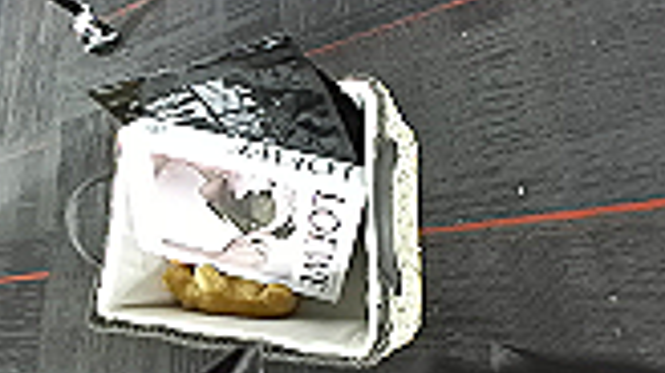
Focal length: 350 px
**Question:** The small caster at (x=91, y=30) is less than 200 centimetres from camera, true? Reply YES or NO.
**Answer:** YES

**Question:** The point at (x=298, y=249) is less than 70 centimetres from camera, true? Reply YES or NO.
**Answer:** YES

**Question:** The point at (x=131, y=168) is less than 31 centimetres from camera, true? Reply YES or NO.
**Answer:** NO

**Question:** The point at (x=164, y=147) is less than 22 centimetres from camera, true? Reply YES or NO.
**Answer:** NO

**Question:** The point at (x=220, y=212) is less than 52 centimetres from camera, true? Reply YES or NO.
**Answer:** YES

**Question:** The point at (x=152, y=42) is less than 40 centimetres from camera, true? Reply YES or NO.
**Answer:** NO

